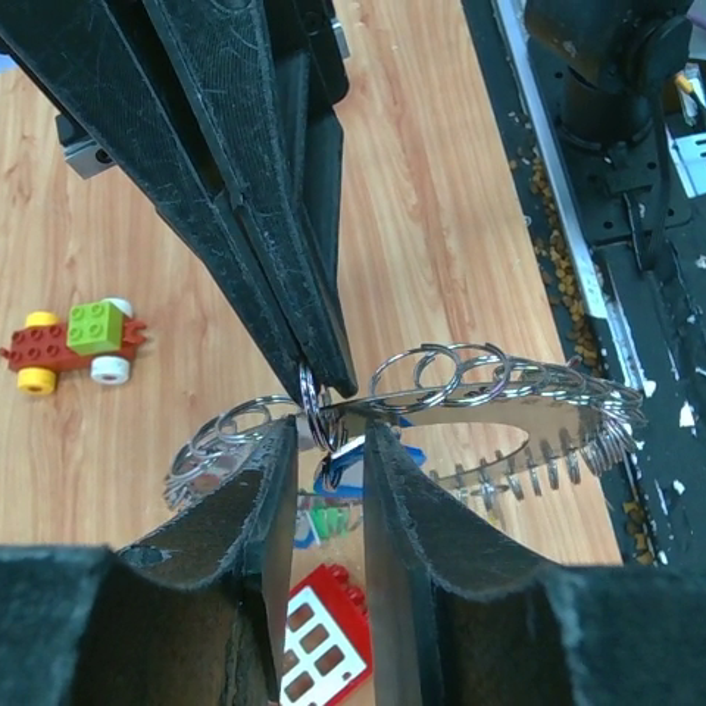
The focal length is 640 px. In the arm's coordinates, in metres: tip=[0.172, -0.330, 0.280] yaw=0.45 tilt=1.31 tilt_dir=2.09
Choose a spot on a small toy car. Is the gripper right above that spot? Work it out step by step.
Small toy car: at (97, 339)
Spot straight below the gripper: (450, 559)
Offset right in the image ≈ -0.232 m
Offset up in the image ≈ 0.150 m
Image right, in the arm's axes = (cos(yaw), sin(yaw)) = (cos(0.45), sin(0.45)) = (0.900, 0.435)
Image up, in the arm's axes = (-sin(yaw), cos(yaw)) = (-0.435, 0.900)
Move = offset right × image right + offset up × image up = -0.232 × (0.900, 0.435) + 0.150 × (-0.435, 0.900) = (-0.274, 0.034) m
New position = tip + move = (0.172, -0.330) + (-0.274, 0.034) = (-0.102, -0.296) m
Distance to move = √((-0.274)² + 0.034²) = 0.276 m
Lined up (within 0.02 m)? 0.276 ≥ 0.02, so no
